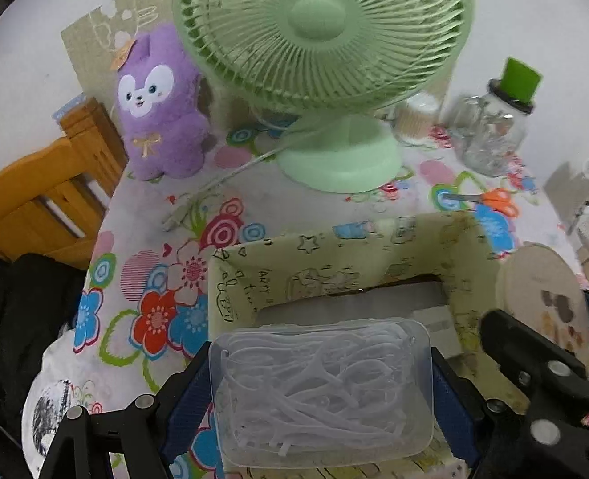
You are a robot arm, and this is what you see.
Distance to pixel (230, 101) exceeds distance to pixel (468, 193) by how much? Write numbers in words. Seven centimetres
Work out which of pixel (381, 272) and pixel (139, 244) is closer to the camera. Pixel (381, 272)
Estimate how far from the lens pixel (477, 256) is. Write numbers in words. Seventeen centimetres
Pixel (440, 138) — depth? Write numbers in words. Thirty-nine centimetres
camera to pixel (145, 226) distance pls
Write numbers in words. Thirty-two centimetres
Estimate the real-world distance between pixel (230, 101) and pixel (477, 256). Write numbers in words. Thirty-nine centimetres
